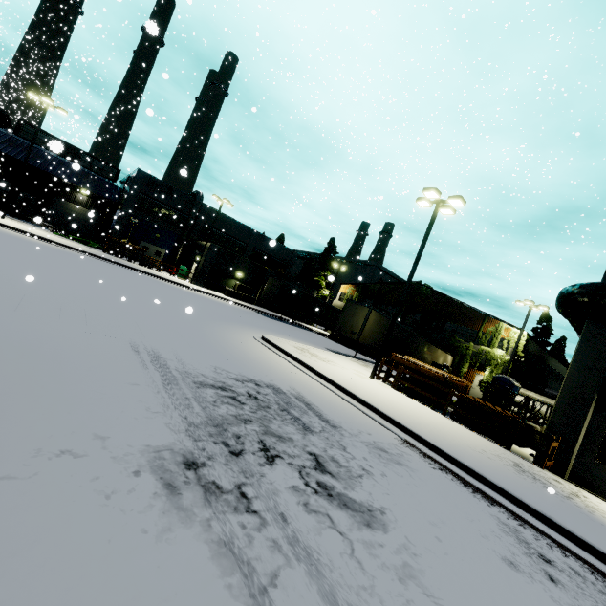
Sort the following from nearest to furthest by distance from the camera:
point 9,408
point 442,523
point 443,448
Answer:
point 9,408 < point 442,523 < point 443,448

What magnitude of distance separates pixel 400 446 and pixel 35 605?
296 inches

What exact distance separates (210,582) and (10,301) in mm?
8301

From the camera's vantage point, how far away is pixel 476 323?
30.9m

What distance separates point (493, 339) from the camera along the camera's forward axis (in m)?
29.3

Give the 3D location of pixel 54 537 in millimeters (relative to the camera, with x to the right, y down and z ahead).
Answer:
(-2015, 1900, 2479)

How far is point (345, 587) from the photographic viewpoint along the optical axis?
307cm

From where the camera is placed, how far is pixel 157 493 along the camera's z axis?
10.9ft

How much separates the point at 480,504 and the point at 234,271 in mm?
33118

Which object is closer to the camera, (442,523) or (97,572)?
(97,572)

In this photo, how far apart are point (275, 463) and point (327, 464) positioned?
112 centimetres

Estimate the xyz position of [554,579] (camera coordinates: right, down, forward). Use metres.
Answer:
(3.80, 4.18, 4.63)

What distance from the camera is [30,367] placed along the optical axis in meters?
4.84

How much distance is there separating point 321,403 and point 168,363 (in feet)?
14.3

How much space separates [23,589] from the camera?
2070 millimetres

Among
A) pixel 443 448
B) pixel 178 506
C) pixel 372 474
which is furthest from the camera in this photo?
pixel 443 448

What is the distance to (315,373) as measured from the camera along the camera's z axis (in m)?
12.3

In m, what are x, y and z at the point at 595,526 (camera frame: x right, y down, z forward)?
(6.52, 4.99, 6.84)

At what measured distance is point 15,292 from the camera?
26.9 feet

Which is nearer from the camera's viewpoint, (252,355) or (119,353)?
(119,353)

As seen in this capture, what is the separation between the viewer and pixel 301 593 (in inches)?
111

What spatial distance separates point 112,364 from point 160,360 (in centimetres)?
130

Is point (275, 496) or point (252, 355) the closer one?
point (275, 496)
